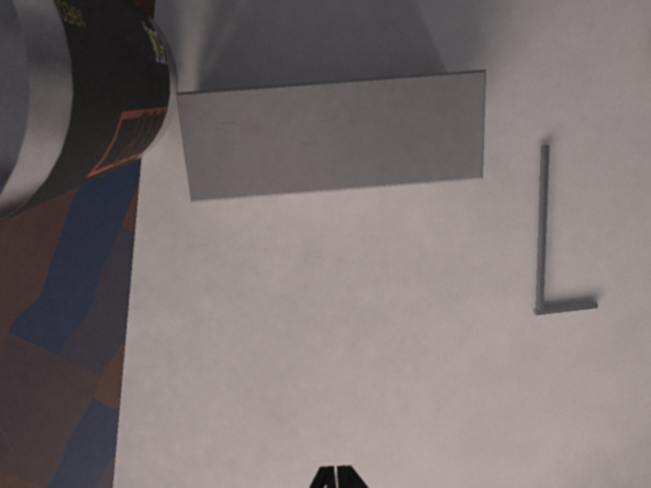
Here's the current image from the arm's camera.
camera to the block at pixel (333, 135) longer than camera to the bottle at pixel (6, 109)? yes
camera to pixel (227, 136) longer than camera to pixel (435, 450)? no
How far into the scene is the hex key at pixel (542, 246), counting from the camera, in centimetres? 22 cm
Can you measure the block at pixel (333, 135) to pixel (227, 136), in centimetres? 3 cm
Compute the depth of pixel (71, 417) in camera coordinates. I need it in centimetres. 23 cm
